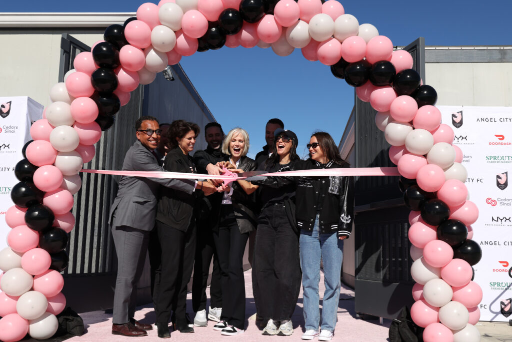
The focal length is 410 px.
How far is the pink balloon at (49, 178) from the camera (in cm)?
364.1
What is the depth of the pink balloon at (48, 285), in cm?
357.2
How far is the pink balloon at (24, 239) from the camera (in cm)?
356.8
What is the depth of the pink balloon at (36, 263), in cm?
353.9
